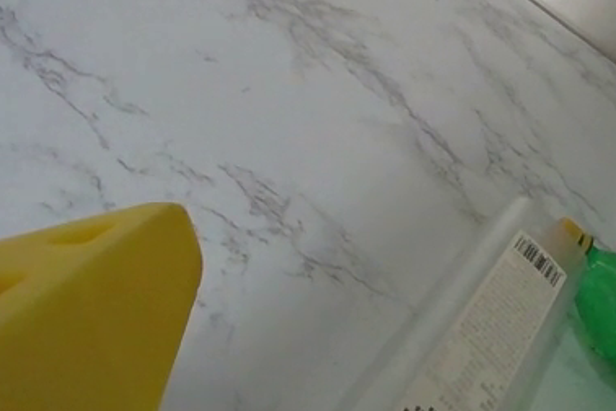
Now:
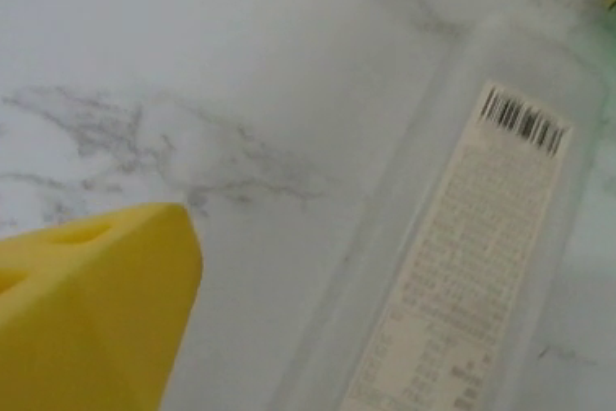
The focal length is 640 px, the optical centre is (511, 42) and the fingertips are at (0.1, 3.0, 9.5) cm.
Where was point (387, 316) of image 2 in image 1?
[449, 337]
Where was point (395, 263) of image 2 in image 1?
[456, 309]
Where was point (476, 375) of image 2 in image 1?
[494, 395]
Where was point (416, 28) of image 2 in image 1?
[457, 209]
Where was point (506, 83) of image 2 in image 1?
[530, 235]
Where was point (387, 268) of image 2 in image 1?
[452, 310]
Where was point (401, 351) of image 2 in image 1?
[455, 359]
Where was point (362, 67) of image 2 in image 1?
[422, 221]
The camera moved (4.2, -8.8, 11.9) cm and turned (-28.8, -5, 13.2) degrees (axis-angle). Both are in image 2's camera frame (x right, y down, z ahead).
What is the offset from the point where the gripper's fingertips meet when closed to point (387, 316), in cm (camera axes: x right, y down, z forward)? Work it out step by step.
In image 1: (449, 337)
Lens distortion: small
Corrected for the turn = (449, 337) rotated by (28.8, 5, -13.2) degrees = (536, -2)
Shift in y = -2 − 316 = -318 px
Pixels from centre = -2 − 42 = -44 px
Depth = (focal length × move down − pixels from centre × move ahead) ÷ shift = (640 × (-8.8) − (-44) × 11.9) ÷ (-318) = (-5632 − (-523.6)) ÷ (-318) = -5108.4 ÷ (-318) = 16.1 cm
Right of the camera = (x − centre x) × depth ÷ focal length = (387 − 511) × 16.1 ÷ 640 = -3.1 cm
Down from the camera = (y − centre y) × depth ÷ focal length = (316 − 42) × 16.1 ÷ 640 = 6.9 cm
From the fingertips = (right, down, depth) − fingertips = (-3.1, 6.9, 16.1) − (0.1, 3.0, 9.5) = (-3.2, 3.9, 6.6) cm
If I closed now, would that point be between the fingertips? no
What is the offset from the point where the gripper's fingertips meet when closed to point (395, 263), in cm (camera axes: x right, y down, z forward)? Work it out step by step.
In image 1: (456, 309)
Lens distortion: small
Corrected for the turn = (456, 309) rotated by (28.8, 5, -13.2) degrees = (537, -26)
Shift in y = -26 − 263 = -289 px
Pixels from centre = -26 − 42 = -68 px
Depth = (focal length × move down − pixels from centre × move ahead) ÷ shift = (640 × (-8.8) − (-68) × 11.9) ÷ (-289) = (-5632 − (-809.2)) ÷ (-289) = -4822.8 ÷ (-289) = 16.7 cm
Right of the camera = (x − centre x) × depth ÷ focal length = (395 − 511) × 16.7 ÷ 640 = -3.0 cm
Down from the camera = (y − centre y) × depth ÷ focal length = (263 − 42) × 16.7 ÷ 640 = 5.8 cm
From the fingertips = (right, down, depth) − fingertips = (-3.0, 5.8, 16.7) − (0.1, 3.0, 9.5) = (-3.1, 2.8, 7.2) cm
If I closed now, would that point be between the fingertips? no
